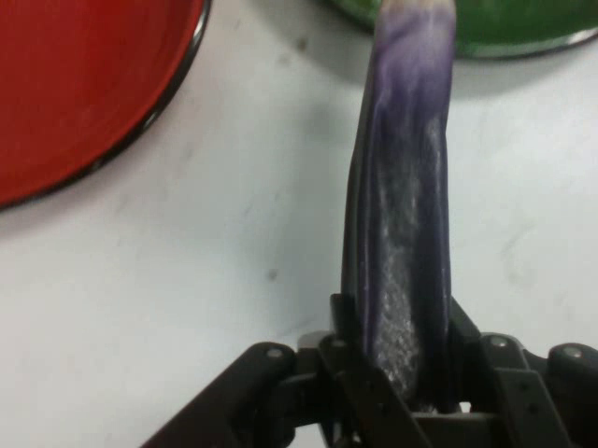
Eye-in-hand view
(1) If I'm looking through this camera, how far away is the point at x=63, y=162?
Solution: roughly 25.0 cm
(2) How much distance separates the camera from the red plate @ x=84, y=84? It may not be in the frame, in which case answer "n/a".
Solution: roughly 26.2 cm
(3) How far is the eggplant from me, looking through this camera? It may not be in the frame, in which case answer "n/a".
Solution: roughly 16.3 cm
